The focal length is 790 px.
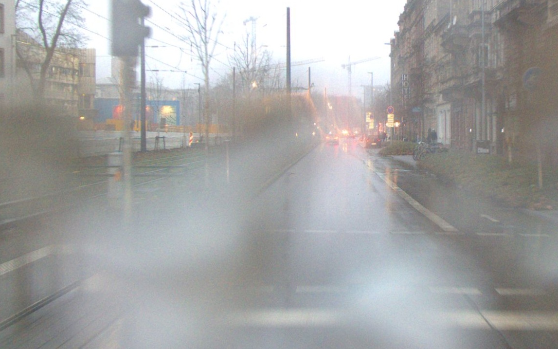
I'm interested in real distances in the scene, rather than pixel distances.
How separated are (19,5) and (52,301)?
2604 inches

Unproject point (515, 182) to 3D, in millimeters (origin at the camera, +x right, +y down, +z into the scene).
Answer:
(6279, 208, 20437)

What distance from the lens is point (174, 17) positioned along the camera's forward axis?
63.5 ft

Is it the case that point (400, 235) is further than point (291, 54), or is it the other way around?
point (400, 235)

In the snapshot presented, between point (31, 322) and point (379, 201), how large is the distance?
194ft

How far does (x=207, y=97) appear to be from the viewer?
19.9 metres

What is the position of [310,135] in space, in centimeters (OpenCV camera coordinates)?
(219, -261, 5470)

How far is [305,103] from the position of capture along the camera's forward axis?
54541mm

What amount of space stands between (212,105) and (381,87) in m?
45.7

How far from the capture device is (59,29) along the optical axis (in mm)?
68396

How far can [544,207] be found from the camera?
1693 cm

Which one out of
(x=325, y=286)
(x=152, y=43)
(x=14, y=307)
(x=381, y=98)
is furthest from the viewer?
(x=381, y=98)

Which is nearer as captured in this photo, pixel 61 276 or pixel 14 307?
pixel 14 307

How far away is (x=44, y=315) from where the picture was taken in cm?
665

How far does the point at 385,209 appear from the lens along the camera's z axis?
64680 mm

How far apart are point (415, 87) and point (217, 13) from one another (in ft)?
151

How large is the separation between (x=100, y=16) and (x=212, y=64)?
9976mm

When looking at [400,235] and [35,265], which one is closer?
[35,265]

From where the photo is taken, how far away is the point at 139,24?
10316 mm

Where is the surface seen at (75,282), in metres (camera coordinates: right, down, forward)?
(-1.83, 0.92, 7.40)

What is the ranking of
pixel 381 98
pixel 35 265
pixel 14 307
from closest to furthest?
pixel 14 307 → pixel 35 265 → pixel 381 98

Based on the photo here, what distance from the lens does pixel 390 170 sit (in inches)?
2542

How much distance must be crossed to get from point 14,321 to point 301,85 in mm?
49282
